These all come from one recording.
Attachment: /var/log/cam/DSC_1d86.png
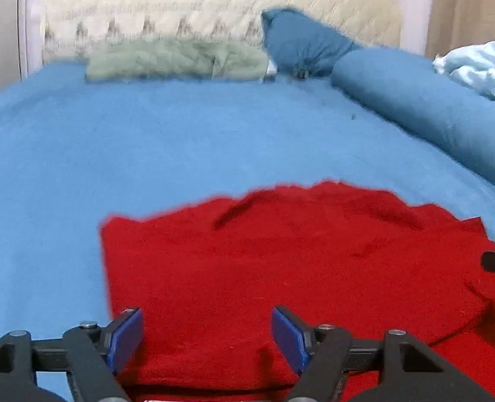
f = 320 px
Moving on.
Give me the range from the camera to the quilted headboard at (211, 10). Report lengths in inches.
Approx. 48.2 inches
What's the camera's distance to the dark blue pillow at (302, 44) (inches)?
Approx. 47.8 inches
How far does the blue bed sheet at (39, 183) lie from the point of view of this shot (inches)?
Approx. 12.1 inches
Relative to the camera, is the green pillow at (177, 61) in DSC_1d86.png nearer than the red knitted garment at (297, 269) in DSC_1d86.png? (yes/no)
No
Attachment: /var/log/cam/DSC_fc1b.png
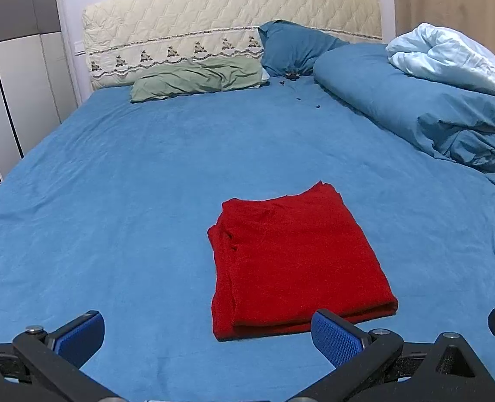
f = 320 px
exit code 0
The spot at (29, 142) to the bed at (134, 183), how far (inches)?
Approx. 36.4 inches
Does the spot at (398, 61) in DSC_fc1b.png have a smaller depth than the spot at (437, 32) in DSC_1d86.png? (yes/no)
Yes
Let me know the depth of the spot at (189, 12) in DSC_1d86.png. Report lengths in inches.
Approx. 47.4 inches
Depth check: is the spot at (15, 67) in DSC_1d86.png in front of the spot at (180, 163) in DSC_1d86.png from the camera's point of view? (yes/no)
No
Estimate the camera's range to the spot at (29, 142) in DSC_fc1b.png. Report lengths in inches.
Approx. 46.8 inches
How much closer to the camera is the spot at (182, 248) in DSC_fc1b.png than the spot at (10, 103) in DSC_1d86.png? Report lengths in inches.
4.4 inches
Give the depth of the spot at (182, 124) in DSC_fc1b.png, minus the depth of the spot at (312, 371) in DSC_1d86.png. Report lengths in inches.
36.5 inches
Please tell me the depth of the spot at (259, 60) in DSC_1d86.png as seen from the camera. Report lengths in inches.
Approx. 41.0 inches
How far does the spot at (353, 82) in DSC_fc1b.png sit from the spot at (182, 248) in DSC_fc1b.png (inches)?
Approx. 34.5 inches
